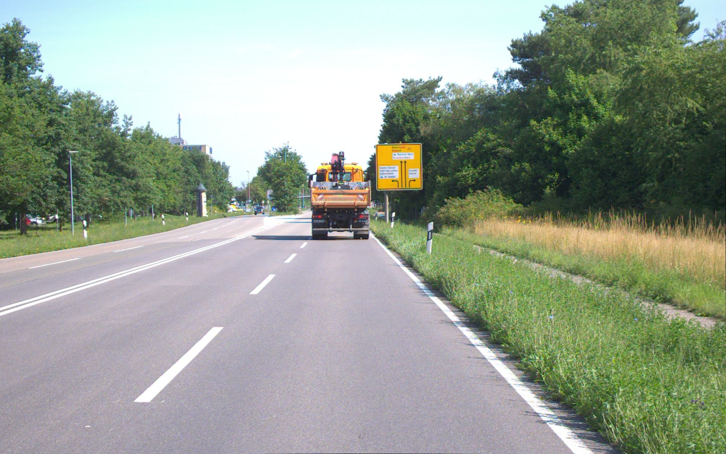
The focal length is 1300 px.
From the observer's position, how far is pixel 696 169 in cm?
5996

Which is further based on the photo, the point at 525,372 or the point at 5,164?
the point at 5,164

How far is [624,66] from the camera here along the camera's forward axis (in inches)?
2975

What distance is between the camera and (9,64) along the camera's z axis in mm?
72827

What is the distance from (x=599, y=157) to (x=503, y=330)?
175ft

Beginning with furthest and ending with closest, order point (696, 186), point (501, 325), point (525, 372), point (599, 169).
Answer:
point (599, 169) > point (696, 186) > point (501, 325) > point (525, 372)

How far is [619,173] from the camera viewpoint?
6577 centimetres

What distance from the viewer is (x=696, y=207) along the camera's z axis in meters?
54.7

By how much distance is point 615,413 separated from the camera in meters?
8.42

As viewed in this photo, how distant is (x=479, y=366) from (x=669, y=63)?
5093 cm

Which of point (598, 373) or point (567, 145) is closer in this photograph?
point (598, 373)

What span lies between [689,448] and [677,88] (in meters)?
56.2

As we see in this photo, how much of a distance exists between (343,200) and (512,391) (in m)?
43.6

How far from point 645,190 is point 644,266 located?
4051cm

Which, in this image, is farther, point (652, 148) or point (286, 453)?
point (652, 148)

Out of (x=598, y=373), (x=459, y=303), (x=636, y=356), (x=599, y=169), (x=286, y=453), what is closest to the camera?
(x=286, y=453)

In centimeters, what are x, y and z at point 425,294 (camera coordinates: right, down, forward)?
(107, 118, 2138)

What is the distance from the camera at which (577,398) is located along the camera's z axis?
385 inches

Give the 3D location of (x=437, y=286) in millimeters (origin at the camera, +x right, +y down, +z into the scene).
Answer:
(1397, 1157, 23579)

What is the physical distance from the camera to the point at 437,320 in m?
16.9

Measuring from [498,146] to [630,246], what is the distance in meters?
49.5

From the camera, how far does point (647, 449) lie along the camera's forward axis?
7575 millimetres

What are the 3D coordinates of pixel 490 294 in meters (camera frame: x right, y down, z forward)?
(1.71, 0.95, 17.13)
